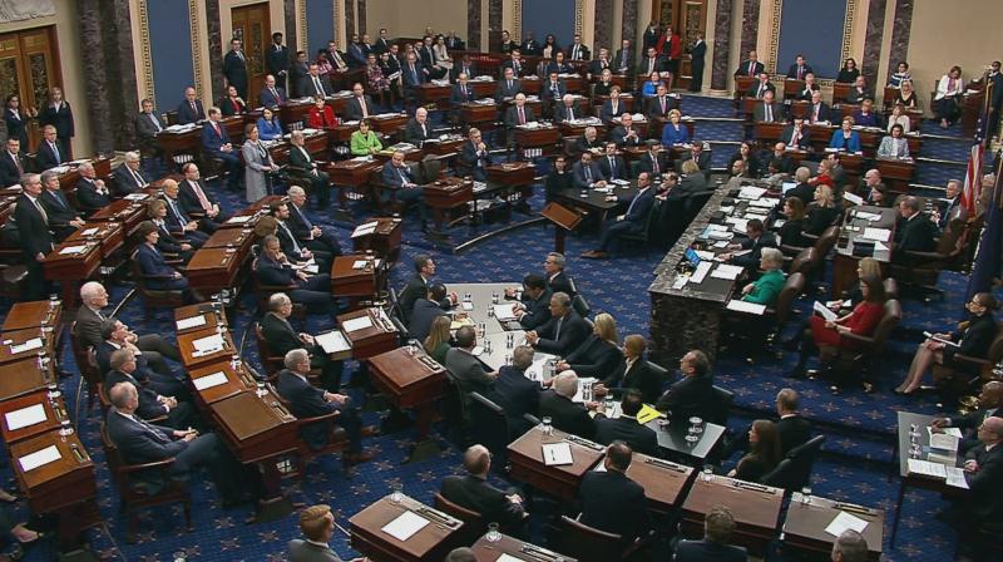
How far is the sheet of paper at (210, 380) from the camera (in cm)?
907.8
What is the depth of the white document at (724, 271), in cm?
1147.7
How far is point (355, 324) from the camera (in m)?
10.266
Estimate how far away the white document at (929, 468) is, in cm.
810.9
